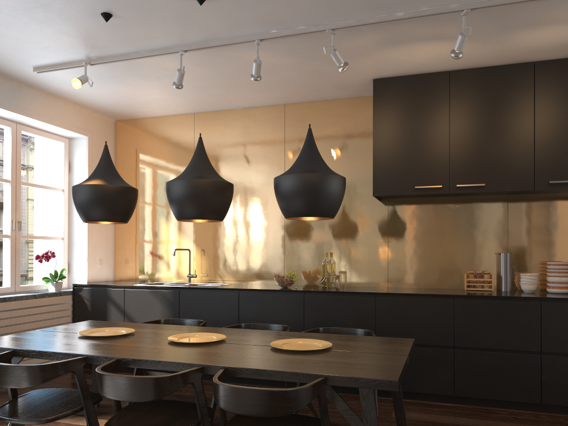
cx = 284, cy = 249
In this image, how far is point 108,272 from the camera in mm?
5742

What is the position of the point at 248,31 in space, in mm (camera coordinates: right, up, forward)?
(-254, 1550, 3487)

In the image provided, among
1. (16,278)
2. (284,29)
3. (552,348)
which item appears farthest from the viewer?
(16,278)

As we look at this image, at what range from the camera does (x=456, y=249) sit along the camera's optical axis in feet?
15.1

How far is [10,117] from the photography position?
4624 millimetres

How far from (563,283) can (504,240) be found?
634mm

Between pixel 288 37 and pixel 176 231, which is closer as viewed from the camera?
pixel 288 37

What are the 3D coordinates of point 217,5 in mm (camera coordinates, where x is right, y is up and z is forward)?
(-421, 1553, 3115)

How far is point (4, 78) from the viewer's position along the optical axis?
14.4 ft

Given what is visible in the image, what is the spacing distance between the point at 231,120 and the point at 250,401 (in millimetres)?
3969

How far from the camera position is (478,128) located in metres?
4.11

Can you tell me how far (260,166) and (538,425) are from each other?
11.3 ft

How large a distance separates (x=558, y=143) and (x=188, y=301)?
349 cm

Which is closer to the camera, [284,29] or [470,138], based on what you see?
[284,29]

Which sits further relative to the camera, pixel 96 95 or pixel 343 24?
pixel 96 95

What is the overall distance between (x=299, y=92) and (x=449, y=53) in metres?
1.48

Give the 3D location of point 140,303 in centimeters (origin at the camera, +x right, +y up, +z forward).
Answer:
(-143, -53, 489)

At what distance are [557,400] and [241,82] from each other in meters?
3.73

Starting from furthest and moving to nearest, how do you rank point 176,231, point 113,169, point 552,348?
point 176,231, point 552,348, point 113,169

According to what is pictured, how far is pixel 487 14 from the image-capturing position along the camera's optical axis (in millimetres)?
3218

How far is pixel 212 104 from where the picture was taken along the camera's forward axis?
5.17 metres

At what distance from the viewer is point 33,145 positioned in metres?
55.5

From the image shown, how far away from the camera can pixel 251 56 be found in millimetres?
3921
